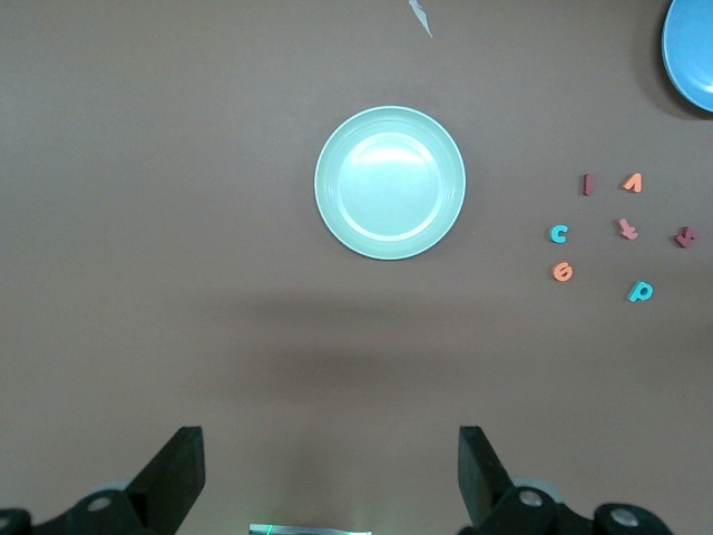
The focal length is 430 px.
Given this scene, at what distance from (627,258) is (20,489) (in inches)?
38.54

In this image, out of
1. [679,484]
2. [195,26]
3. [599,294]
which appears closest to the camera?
[195,26]

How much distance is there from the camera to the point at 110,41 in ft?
1.830

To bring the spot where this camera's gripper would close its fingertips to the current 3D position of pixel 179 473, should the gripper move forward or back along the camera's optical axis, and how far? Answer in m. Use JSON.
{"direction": "back", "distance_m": 0.035}

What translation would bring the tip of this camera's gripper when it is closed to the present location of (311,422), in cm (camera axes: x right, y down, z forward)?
(-6.3, 16.5, 48.6)

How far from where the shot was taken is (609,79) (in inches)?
22.24

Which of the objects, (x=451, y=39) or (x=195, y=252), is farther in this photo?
(x=195, y=252)

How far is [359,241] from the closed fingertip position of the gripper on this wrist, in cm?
43.6

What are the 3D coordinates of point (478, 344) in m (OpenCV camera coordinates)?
(0.172, 0.105, 0.628)

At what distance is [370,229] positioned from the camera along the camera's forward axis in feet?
1.937

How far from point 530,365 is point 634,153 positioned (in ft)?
1.069

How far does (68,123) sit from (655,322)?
2.845 ft

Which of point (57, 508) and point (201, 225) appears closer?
point (201, 225)

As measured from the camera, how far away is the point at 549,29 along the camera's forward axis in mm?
554

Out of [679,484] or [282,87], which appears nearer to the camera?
[282,87]

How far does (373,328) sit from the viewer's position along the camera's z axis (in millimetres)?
624

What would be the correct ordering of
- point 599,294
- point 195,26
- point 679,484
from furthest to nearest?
1. point 679,484
2. point 599,294
3. point 195,26

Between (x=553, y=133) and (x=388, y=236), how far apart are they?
0.261m

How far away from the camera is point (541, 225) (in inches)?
23.53

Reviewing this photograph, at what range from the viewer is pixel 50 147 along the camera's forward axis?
58.1cm

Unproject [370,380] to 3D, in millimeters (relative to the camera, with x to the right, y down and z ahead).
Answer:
(16, 160, 638)

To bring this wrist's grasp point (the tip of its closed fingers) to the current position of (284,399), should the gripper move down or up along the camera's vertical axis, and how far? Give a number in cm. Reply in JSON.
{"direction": "down", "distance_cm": 12.7}

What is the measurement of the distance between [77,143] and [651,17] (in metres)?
0.774

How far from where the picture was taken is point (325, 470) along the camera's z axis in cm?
66.4

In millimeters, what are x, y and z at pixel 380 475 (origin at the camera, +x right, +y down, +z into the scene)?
(32, 314, 665)

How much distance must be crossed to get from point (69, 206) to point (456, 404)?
62.0 cm

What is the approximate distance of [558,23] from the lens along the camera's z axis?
55.3cm
